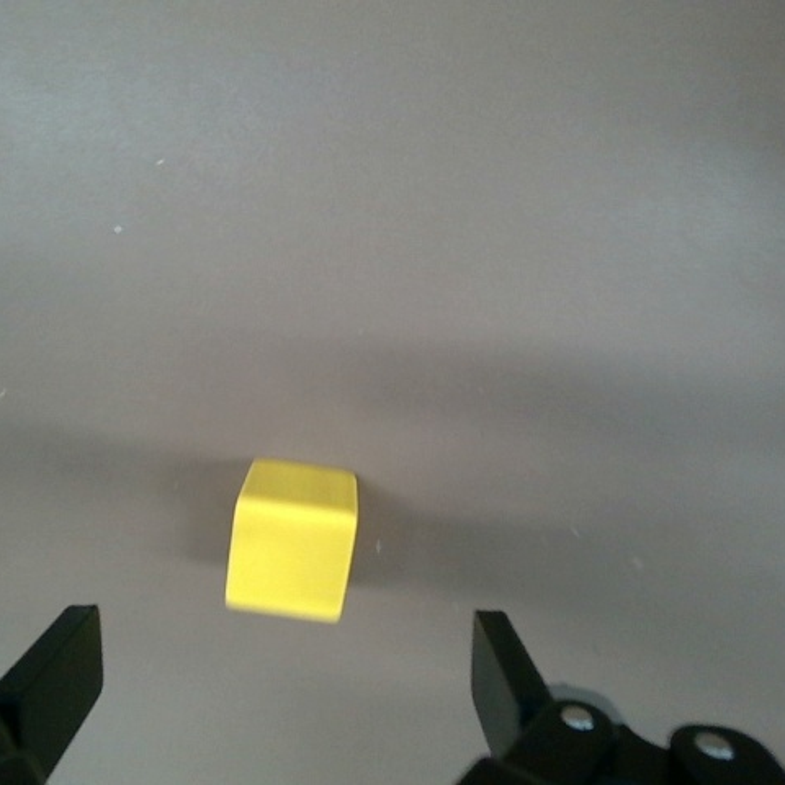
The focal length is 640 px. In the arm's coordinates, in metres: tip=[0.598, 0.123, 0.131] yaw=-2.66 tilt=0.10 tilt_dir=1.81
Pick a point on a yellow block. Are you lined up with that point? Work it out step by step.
Yellow block: at (295, 519)
Where the gripper would land: (314, 463)
Error right in the image ≈ -0.006 m
Error up in the image ≈ -0.010 m
Image right, in the arm's axes = (cos(yaw), sin(yaw)) = (cos(-2.66), sin(-2.66)) = (-0.886, -0.463)
Image up, in the arm's axes = (-sin(yaw), cos(yaw)) = (0.463, -0.886)
Move = error right * image right + error up * image up = -0.006 * (-0.886, -0.463) + (-0.010) * (0.463, -0.886) = (0.001, 0.012) m
Goal = tip + move = (0.598, 0.123) + (0.001, 0.012) = (0.599, 0.135) m
Distance to move = sqrt(0.001^2 + 0.012^2) = 0.012 m
Lined up (within 0.02 m)? 0.012 < 0.02, so yes
